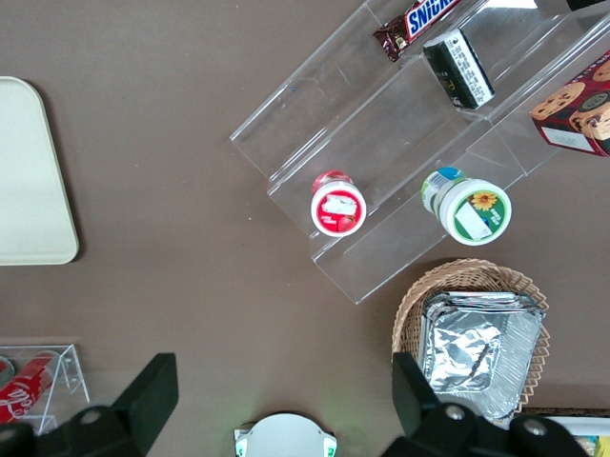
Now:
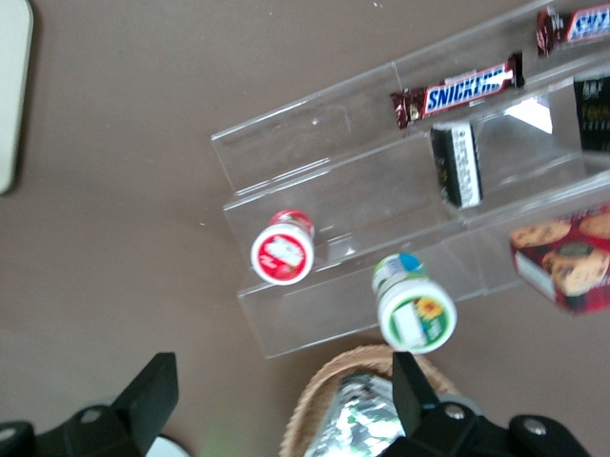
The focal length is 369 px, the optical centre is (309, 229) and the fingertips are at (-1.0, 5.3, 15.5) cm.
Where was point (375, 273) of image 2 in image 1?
[423, 194]
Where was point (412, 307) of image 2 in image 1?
[470, 204]
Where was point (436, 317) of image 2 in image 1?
[493, 205]
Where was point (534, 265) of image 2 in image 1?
[562, 128]
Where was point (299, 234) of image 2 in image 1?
[346, 186]
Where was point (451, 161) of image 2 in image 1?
[454, 69]
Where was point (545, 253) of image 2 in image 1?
[570, 113]
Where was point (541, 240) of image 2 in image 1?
[562, 103]
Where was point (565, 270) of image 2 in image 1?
[593, 119]
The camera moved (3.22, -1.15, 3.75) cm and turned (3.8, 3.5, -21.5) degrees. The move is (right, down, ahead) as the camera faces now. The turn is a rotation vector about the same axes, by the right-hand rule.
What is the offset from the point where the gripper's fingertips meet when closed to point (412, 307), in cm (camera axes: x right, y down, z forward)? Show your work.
In image 1: (470, 204)
Lens distortion: small
With the camera's turn undone = (470, 204) rotated by (-3.8, -3.5, 21.5) degrees = (438, 284)
Parallax in x = 438 − 412 = 26 px
Pixels from centre = 438 − 309 = 129 px
Depth = (focal length × move right − pixels from centre × move ahead) / parallax = (369 × 3.22 − 129 × 3.75) / 26 = (1188.18 − 483.75) / 26 = 704.43 / 26 = 27.1 cm
Right of the camera ≈ 7.7 cm
Down from the camera ≈ 5.9 cm
Offset = (right, down, depth) − fingertips = (7.7, 5.9, 27.1) − (-1.0, 5.3, 15.5) = (8.7, 0.6, 11.6) cm
Is that point where the fingertips would close? no
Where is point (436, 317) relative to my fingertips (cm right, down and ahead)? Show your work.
In image 1: (493, 205)
Lens distortion: small
With the camera's turn undone = (493, 205) rotated by (-3.8, -3.5, 21.5) degrees = (458, 293)
Parallax in y = 293 − 317 = -24 px
Pixels from centre = 293 − 229 = 64 px
Depth = (focal length × move down − pixels from centre × move ahead) / parallax = (369 × (-1.15) − 64 × 3.75) / (-24) = (-424.35 − 240) / (-24) = -664.35 / (-24) = 27.7 cm
Right of the camera = (x − centre x) × depth / focal length = (436 − 309) × 27.7 / 369 = 9.5 cm
Down from the camera = (y − centre y) × depth / focal length = (317 − 229) × 27.7 / 369 = 6.6 cm
Offset = (right, down, depth) − fingertips = (9.5, 6.6, 27.7) − (-1.0, 5.3, 15.5) = (10.5, 1.3, 12.2) cm
Is that point where the fingertips would close? no
